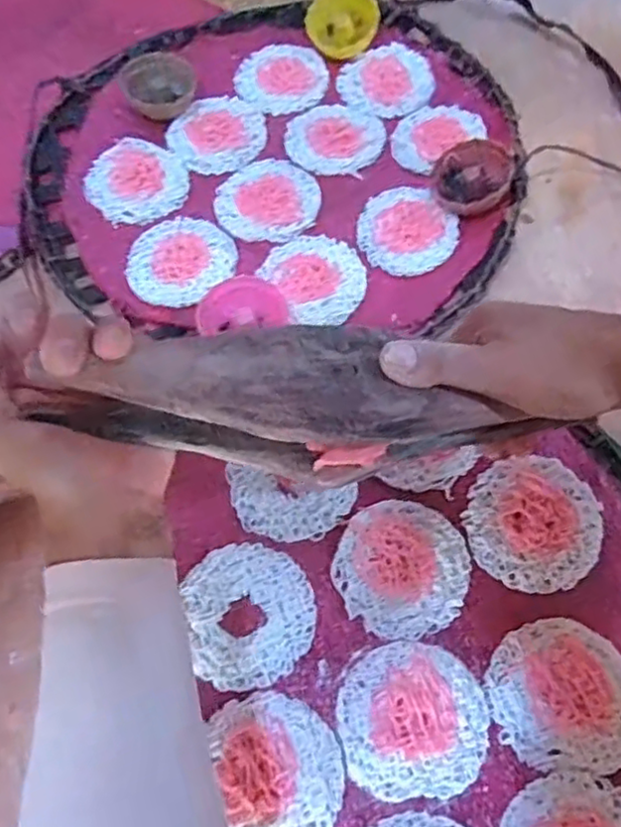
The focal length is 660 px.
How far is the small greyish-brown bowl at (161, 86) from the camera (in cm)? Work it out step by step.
Edges: (117, 82), (196, 82)
Physical size ~ 6.7 cm
Apparent size = 196 - 117 = 79 px
Depth = focal length * physical size / apparent size = 660 * 6.7 / 79 = 56.0 cm
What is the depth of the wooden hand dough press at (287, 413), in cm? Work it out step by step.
Edges: (35, 421), (563, 421)
Physical size ~ 24.9 cm
Apparent size = 563 - 35 = 528 px
Depth = focal length * physical size / apparent size = 660 * 24.9 / 528 = 31.1 cm
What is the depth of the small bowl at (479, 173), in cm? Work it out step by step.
Edges: (432, 177), (514, 177)
Physical size ~ 6.2 cm
Apparent size = 514 - 432 = 82 px
Depth = focal length * physical size / apparent size = 660 * 6.2 / 82 = 49.9 cm
